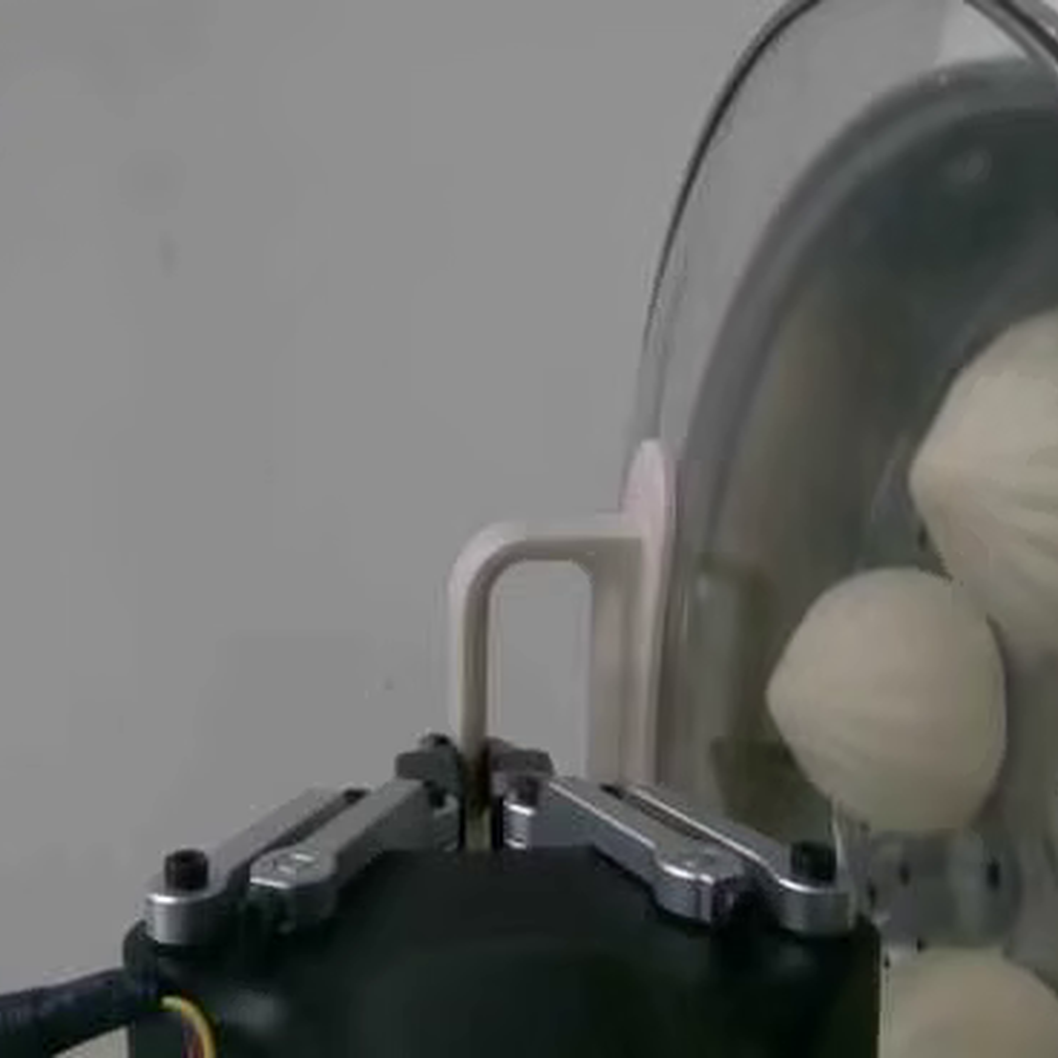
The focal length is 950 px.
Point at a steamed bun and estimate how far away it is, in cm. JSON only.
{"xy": [886, 685], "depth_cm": 26.3}
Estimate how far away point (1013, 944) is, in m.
0.25
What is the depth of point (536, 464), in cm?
51.8
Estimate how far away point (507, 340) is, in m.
0.51
